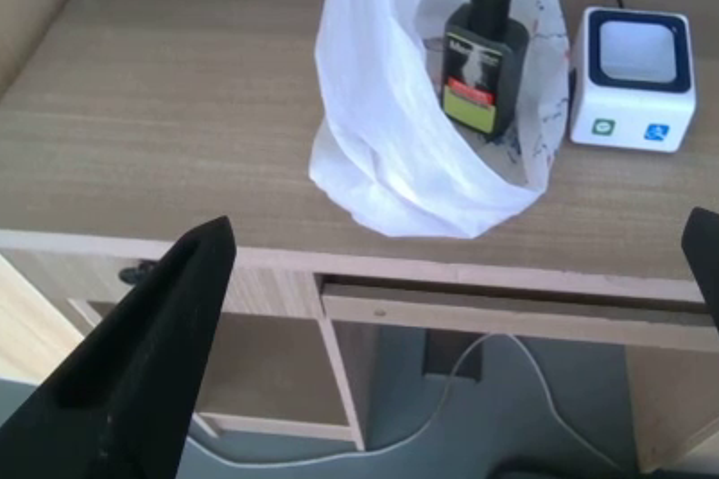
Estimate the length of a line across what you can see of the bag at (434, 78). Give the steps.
Actual size: about 19.9 cm
Opposite edges: (318, 72), (568, 87)
Apparent size = sqrt((568 - 318)^2 + (87 - 72)^2) = 250 px
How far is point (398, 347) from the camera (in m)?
1.168
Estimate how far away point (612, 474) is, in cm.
103.0
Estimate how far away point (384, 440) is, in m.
1.066
